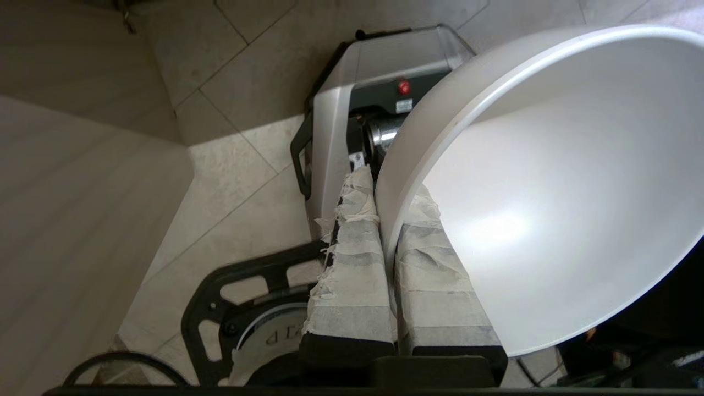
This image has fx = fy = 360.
**Is the tiled floor seen at (231, 181) more than 140 cm from where the picture was taken?**
No

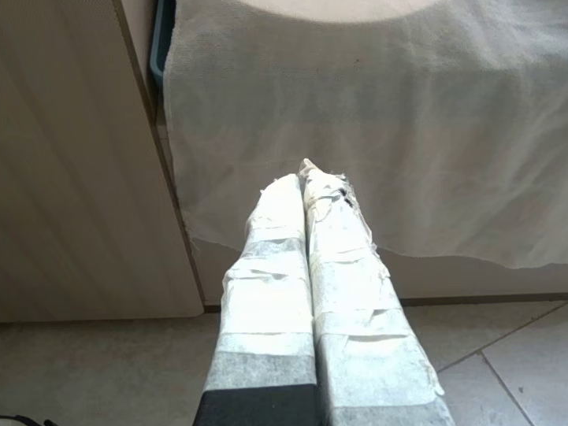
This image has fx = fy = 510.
**Is the white cloth seen at (464, 127) more than 17 cm from where the picture was taken?**
Yes

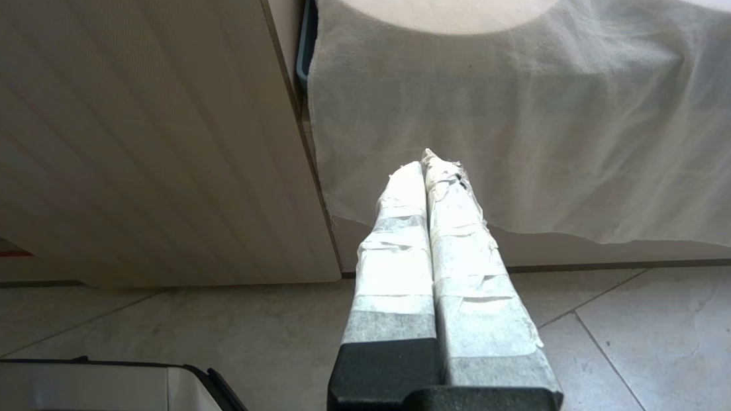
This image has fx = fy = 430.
**Is the floor tiles seen at (660, 340) more than 85 cm from where the picture was taken?**
No

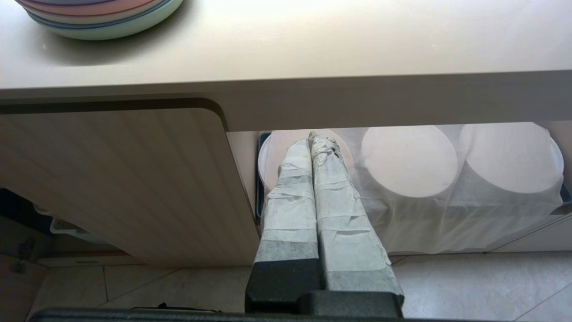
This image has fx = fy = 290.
**Is the spot at (163, 238) more than 40 cm from where the picture was taken?**
Yes

